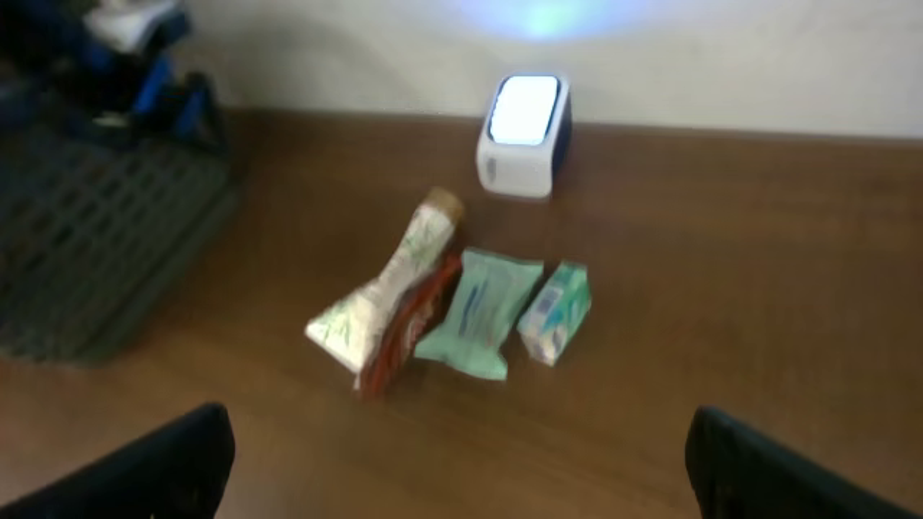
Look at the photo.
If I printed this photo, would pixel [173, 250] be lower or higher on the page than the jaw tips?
higher
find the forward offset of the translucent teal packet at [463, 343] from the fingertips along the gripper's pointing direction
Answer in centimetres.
26.8 cm
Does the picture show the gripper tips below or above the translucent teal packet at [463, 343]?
below
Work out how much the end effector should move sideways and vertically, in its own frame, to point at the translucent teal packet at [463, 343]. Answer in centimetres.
0.4 cm to the right / 16.6 cm down
